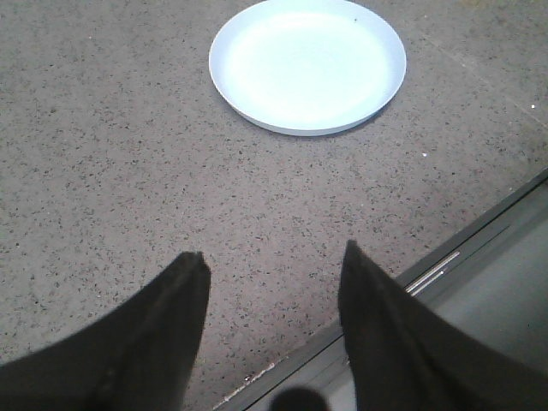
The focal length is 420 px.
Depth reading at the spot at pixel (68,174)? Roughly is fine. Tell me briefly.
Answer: Depth: 35 cm.
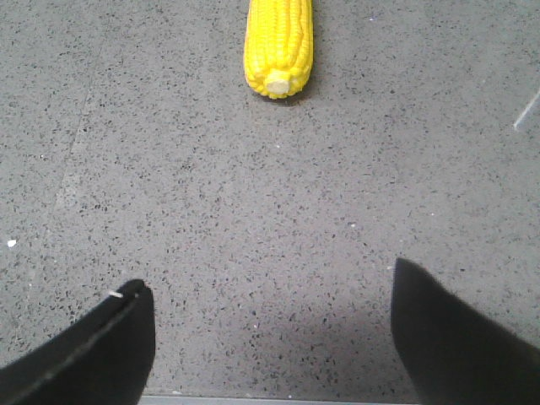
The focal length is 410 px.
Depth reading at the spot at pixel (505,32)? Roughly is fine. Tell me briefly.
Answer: Depth: 35 cm.
